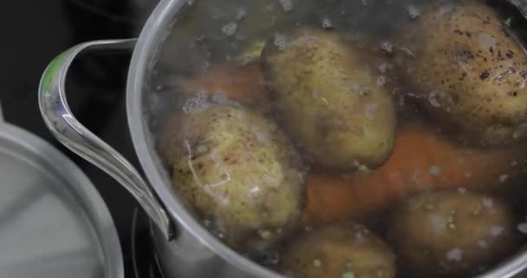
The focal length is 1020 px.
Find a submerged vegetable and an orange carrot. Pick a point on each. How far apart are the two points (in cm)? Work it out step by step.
Submerged vegetable: pixel (410, 175), depth ≈ 55.3 cm
Orange carrot: pixel (231, 83), depth ≈ 56.3 cm
Offset in the image plane ≈ 10.9 cm
Depth offset = 56.3 − 55.3 = 1.0 cm
Distance = √(offset in the image plane² + depth offset²) = √(10.9² + 1.0²) = 10.9 cm
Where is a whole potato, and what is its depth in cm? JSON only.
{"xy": [235, 173], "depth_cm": 52.3}
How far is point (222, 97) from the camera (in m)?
0.556
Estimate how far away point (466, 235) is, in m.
0.536
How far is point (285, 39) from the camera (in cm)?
57.2
